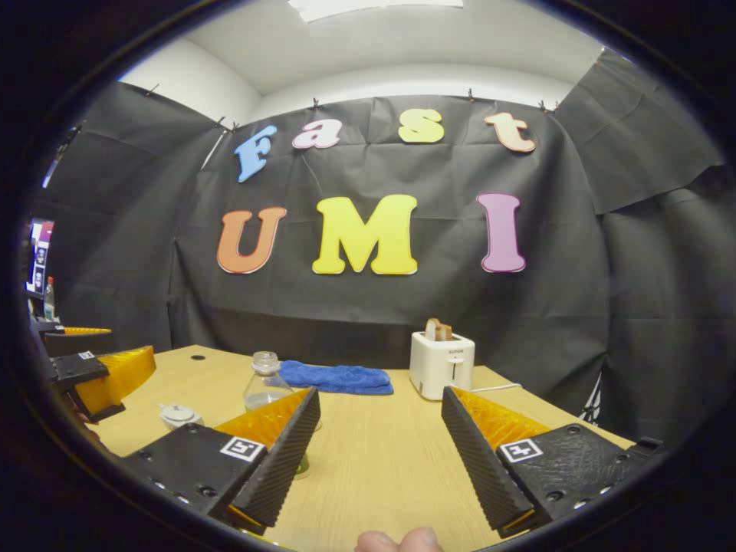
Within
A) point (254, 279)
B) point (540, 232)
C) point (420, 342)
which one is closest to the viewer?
point (420, 342)

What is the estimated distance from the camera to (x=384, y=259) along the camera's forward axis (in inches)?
31.02

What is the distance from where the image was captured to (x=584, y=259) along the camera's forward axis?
0.597 meters

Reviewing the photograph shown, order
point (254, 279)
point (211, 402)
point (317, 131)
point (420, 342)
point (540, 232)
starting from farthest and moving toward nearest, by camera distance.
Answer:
point (317, 131), point (254, 279), point (540, 232), point (420, 342), point (211, 402)

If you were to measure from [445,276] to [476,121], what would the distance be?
2.828 feet

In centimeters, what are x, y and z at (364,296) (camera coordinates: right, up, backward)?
(-1.1, -7.3, -77.7)

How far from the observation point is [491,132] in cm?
80.4

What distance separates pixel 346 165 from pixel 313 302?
2.058ft

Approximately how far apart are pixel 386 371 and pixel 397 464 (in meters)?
0.472

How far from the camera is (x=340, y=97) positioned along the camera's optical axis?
1.087 meters

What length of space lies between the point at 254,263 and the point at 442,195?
2.472 ft

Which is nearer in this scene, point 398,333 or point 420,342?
point 420,342

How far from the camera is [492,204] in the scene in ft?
2.378

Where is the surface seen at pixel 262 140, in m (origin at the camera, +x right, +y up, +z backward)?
(-0.589, 0.833, -1.059)

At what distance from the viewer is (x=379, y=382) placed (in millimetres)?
584

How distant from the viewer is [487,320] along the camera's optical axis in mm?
689

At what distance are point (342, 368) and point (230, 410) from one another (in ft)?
1.238

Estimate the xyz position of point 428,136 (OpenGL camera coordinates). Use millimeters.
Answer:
(245, 684, -879)

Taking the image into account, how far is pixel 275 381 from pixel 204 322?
91.8 cm

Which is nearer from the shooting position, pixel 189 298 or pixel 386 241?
pixel 386 241

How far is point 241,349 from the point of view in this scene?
83.6cm

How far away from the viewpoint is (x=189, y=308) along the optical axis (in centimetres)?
92.4

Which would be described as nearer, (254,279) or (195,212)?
(254,279)
